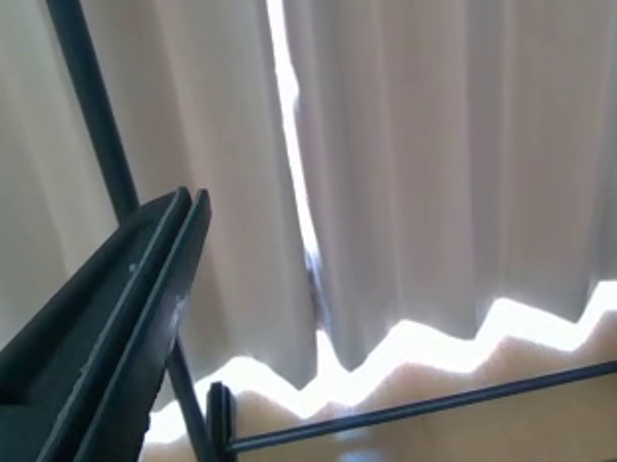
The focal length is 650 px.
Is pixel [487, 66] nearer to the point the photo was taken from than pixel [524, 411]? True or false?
true
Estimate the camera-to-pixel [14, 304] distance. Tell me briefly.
Somewhere near 88.9 centimeters.
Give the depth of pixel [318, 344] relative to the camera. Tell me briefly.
Maybe 98.2 centimeters.
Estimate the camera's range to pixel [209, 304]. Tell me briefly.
Depth: 95.7 centimeters.
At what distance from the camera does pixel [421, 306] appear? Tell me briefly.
About 97.7 centimeters.
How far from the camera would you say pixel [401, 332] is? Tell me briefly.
Close to 101.4 centimeters.
